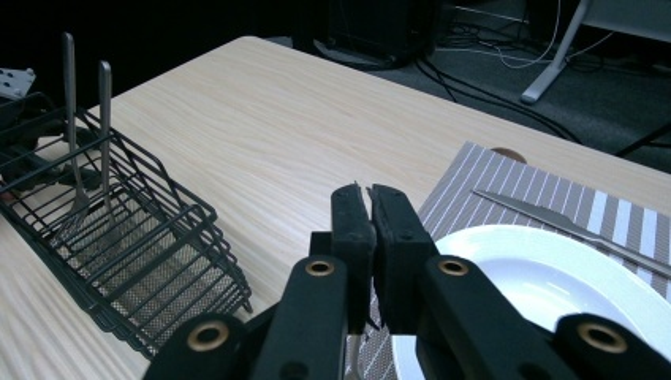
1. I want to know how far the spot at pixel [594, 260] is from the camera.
28.3 centimetres
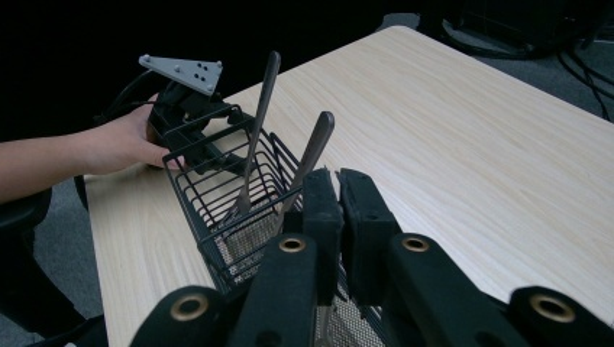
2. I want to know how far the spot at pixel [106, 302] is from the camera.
31.1 centimetres
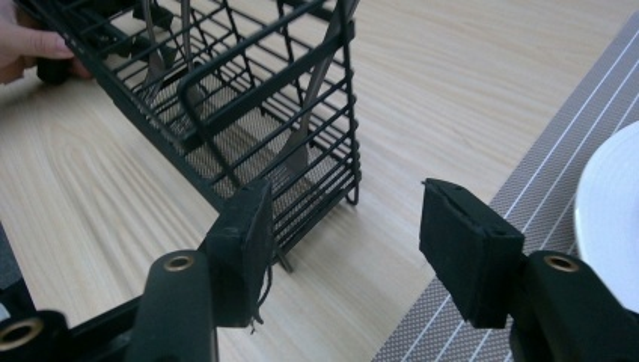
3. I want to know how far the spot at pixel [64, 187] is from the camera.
27.2 centimetres
